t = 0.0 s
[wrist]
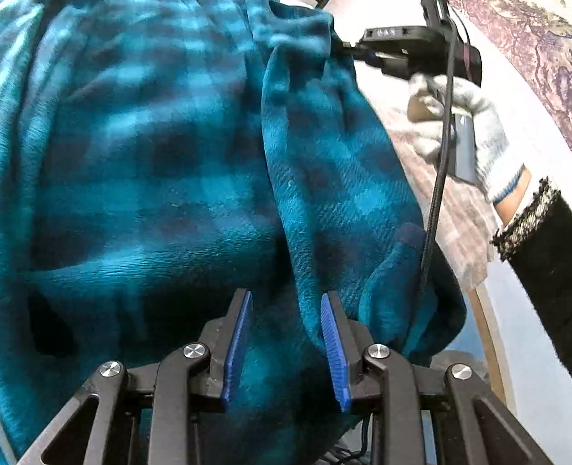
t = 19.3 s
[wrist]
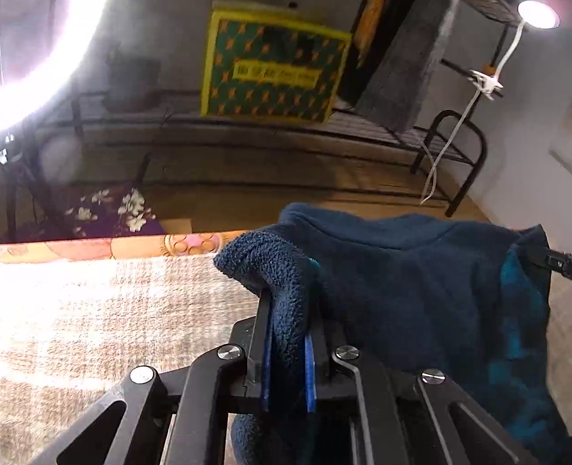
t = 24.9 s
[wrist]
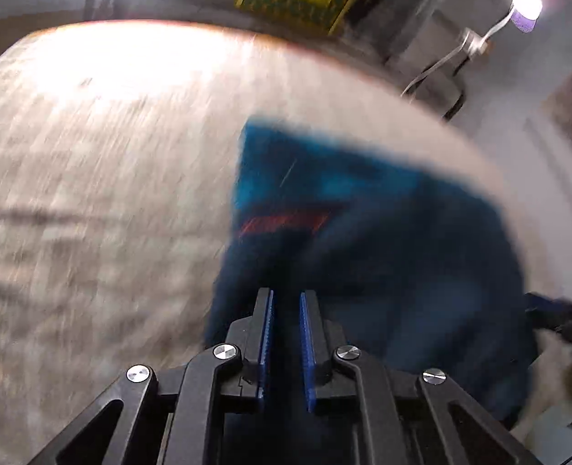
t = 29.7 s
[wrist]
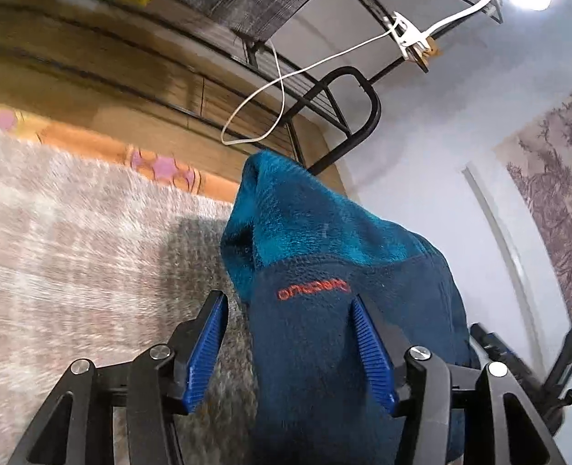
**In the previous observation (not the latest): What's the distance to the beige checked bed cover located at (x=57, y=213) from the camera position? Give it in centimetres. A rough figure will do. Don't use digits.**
Fifteen centimetres

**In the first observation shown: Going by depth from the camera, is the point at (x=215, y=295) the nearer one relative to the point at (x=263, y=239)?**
Yep

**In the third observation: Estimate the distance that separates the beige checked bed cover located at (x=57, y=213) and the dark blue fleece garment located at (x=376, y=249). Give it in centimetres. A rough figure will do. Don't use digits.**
Twenty-one centimetres

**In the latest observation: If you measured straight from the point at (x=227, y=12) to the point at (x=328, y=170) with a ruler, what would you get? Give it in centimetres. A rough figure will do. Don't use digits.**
Ninety-nine centimetres

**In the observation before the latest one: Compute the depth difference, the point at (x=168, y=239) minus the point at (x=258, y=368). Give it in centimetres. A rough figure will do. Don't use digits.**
Eleven centimetres

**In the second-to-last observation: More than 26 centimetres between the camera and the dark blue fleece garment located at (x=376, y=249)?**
Nope

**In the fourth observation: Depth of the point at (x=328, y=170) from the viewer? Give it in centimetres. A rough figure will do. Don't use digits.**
One hundred twenty-nine centimetres

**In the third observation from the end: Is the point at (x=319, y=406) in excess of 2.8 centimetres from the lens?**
Yep

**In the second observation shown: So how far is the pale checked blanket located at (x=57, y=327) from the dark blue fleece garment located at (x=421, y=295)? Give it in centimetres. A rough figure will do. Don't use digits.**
Twenty-five centimetres

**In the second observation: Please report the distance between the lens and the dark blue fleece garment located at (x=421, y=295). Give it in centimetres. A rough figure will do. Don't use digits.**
Fifteen centimetres

